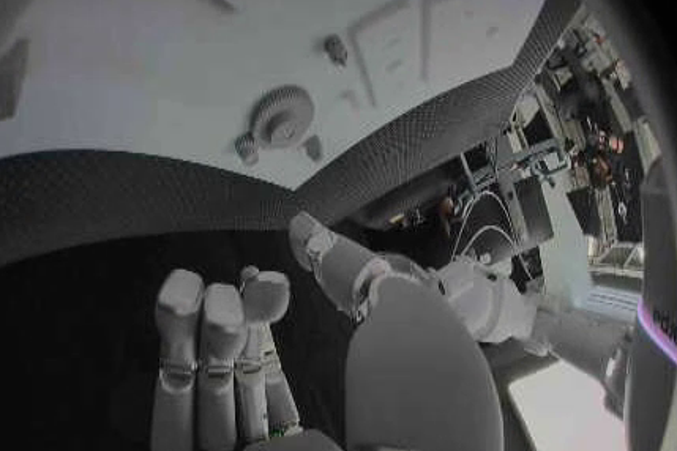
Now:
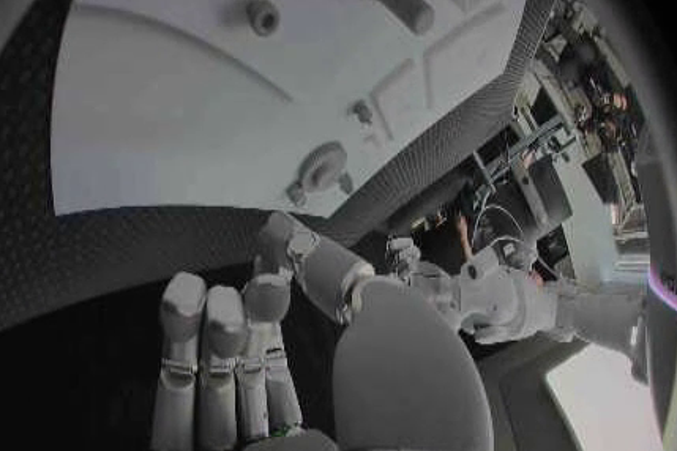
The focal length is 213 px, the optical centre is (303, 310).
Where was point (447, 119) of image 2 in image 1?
[442, 101]
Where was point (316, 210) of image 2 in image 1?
[275, 176]
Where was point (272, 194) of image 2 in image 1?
[218, 146]
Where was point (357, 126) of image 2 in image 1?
[329, 71]
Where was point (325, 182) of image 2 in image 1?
[279, 136]
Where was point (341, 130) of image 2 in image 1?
[308, 72]
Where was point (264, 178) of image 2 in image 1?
[203, 122]
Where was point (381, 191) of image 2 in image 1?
[358, 171]
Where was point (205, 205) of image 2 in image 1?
[128, 151]
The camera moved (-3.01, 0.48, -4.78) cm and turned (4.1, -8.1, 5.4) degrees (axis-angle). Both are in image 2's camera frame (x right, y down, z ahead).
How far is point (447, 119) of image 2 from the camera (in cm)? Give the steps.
Match in image 1: (442, 101)
Lens distortion: too large to triangulate
Depth by eye ≈ 25.1 cm
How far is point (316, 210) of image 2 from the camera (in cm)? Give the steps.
Match in image 1: (275, 176)
Lens distortion: too large to triangulate
Depth by eye ≈ 34.6 cm
